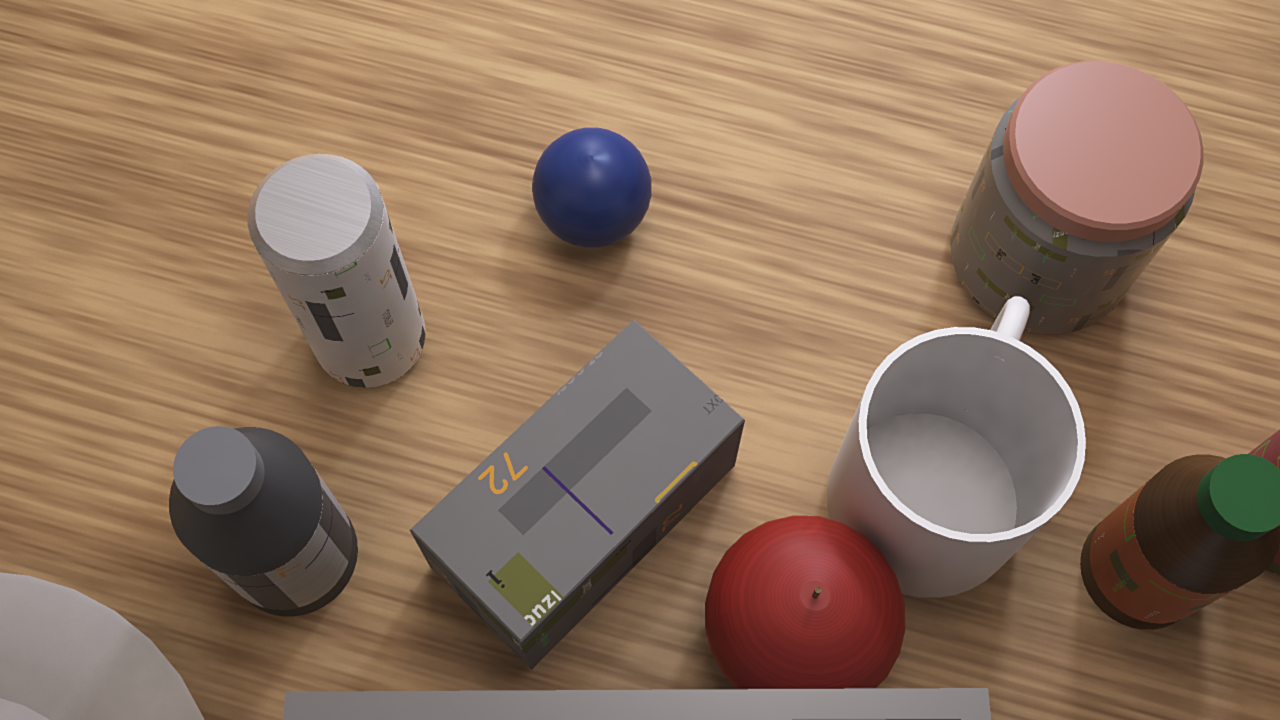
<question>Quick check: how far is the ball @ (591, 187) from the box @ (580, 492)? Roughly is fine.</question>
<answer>That's roughly 148 mm.</answer>
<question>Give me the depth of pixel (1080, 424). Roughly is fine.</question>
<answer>About 568 mm from the camera.</answer>
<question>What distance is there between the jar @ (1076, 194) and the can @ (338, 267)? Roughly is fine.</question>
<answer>About 299 mm apart.</answer>
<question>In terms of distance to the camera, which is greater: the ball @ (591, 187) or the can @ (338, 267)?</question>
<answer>I think the ball.</answer>
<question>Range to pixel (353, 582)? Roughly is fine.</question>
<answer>Estimated at 645 mm.</answer>
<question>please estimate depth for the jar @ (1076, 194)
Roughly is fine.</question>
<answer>Maybe 593 mm.</answer>
